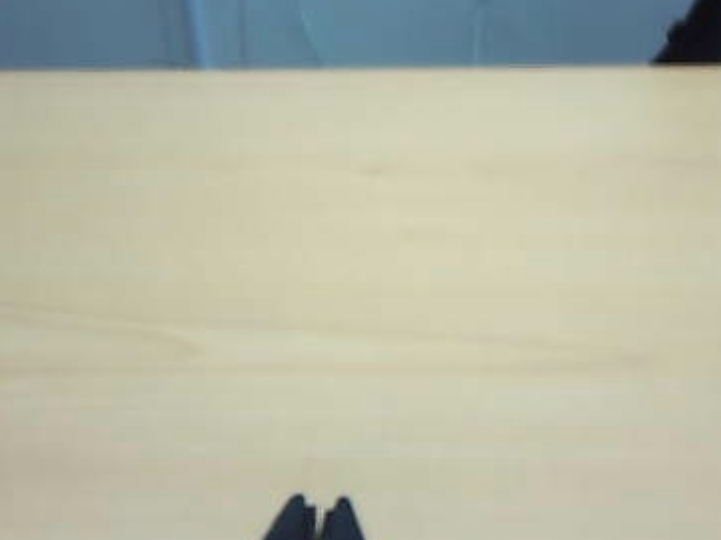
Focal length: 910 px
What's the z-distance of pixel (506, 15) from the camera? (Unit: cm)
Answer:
192.5
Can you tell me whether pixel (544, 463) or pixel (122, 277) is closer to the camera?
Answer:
pixel (544, 463)
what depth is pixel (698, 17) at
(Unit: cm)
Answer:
141.8
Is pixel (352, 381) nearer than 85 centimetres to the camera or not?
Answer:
Yes
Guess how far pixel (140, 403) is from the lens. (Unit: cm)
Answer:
38.6
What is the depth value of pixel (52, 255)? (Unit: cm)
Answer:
49.8
